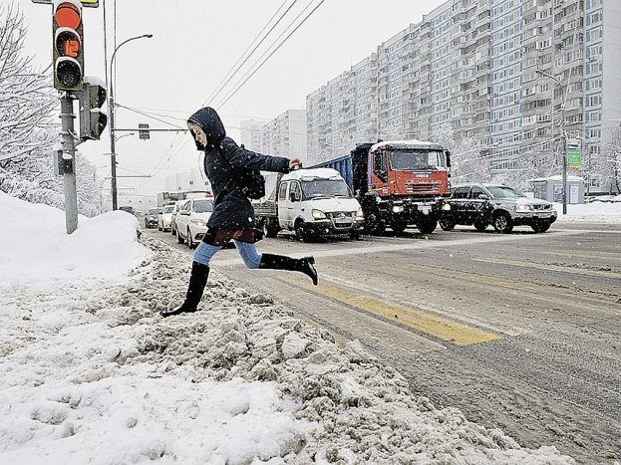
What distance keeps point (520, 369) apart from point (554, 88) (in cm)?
8019

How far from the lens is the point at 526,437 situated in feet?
7.83

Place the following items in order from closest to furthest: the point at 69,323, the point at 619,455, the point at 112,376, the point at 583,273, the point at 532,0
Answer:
1. the point at 619,455
2. the point at 112,376
3. the point at 69,323
4. the point at 583,273
5. the point at 532,0

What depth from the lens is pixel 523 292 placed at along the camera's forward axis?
19.8 feet

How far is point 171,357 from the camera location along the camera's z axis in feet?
10.8

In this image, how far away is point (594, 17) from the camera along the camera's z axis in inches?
2752

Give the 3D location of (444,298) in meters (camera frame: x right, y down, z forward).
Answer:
(1.50, 0.74, 5.79)

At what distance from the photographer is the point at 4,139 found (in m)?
18.9

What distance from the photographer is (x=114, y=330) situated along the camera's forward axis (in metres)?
3.98

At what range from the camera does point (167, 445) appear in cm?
218

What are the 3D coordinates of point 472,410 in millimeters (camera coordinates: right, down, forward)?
(848, 931, 2692)

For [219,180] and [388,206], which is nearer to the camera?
[219,180]

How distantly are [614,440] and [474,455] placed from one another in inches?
29.6

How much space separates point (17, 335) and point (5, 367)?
907 mm

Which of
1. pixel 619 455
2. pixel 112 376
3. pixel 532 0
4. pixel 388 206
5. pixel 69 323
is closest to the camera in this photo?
pixel 619 455

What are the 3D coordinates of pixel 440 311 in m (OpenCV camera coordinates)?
(1.28, 0.78, 5.12)

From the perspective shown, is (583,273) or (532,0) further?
(532,0)

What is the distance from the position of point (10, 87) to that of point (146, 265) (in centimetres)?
1500

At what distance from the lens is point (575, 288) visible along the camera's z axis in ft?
20.3

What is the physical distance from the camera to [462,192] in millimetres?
19549

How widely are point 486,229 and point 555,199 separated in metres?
33.0

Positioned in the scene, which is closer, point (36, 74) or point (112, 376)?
point (112, 376)

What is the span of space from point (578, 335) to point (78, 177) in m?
54.1
